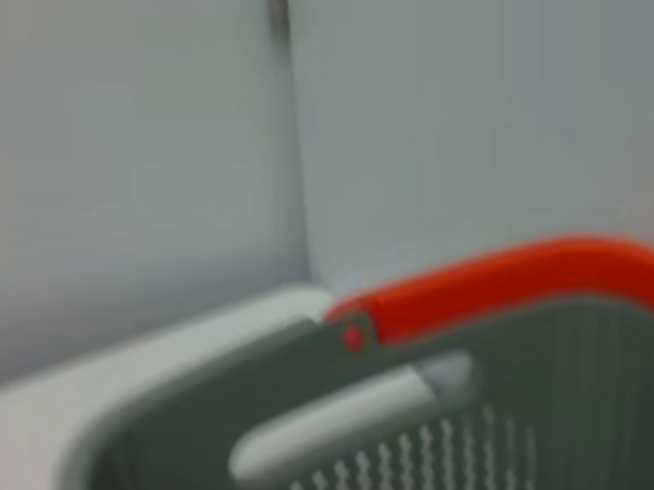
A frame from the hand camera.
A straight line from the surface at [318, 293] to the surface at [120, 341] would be 146 millimetres long.
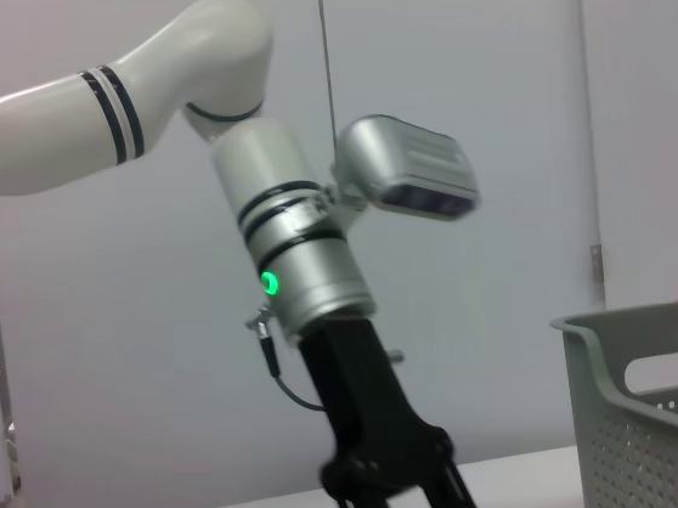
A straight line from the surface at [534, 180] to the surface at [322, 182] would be 252 millimetres long.
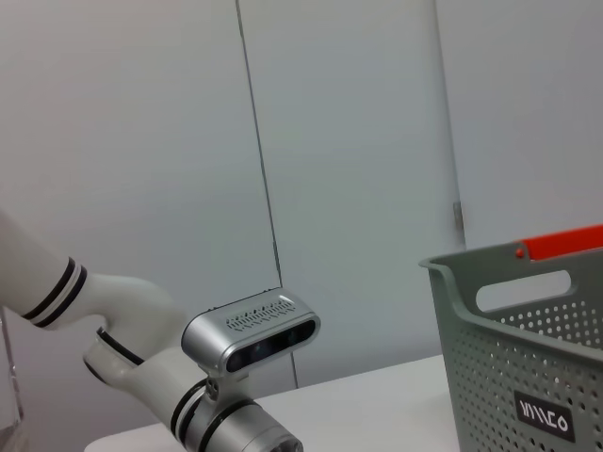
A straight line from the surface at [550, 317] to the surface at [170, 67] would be 623 millimetres long.
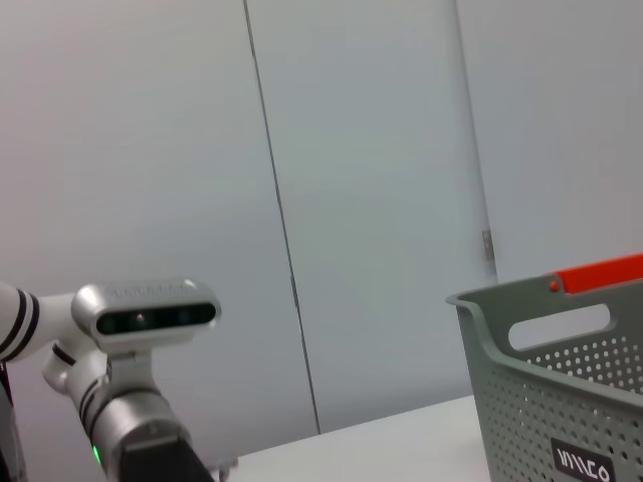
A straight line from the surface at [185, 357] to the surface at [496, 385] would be 526 millimetres long.
